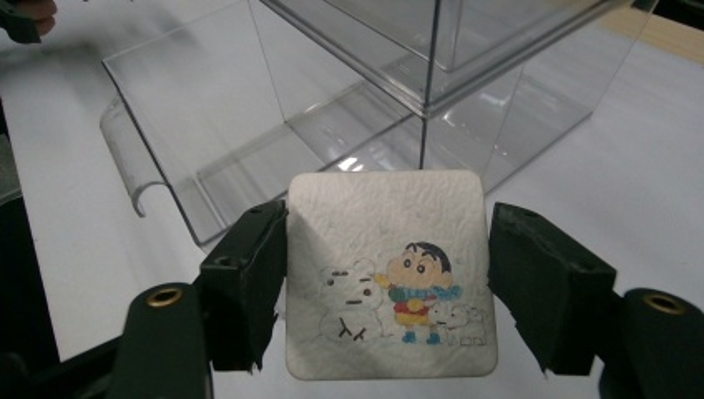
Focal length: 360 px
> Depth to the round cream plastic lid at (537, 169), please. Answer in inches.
I don't see the round cream plastic lid anywhere in the frame.
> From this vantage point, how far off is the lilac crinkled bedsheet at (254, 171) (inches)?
I don't see the lilac crinkled bedsheet anywhere in the frame.
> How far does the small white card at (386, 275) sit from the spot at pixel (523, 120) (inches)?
9.3 in
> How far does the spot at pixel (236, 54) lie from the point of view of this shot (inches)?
9.3 in
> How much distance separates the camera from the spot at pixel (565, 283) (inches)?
2.6 in
